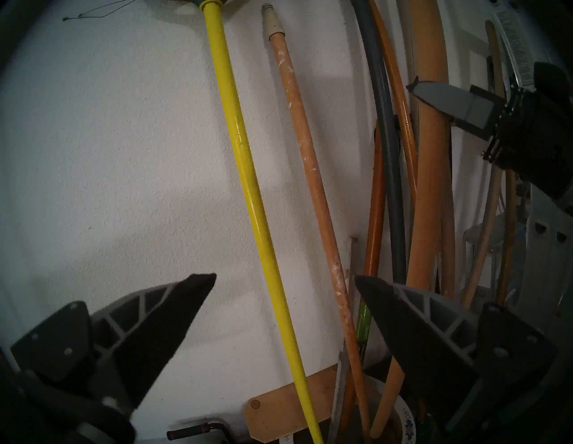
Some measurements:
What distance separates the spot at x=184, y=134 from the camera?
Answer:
35 centimeters.
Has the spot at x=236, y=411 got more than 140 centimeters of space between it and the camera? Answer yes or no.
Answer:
No.
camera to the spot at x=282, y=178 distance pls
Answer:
43 centimeters.
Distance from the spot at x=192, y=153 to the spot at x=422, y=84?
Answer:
34 centimeters.
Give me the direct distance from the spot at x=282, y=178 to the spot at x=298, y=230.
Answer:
12 centimeters.
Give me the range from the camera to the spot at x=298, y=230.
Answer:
47 centimeters.
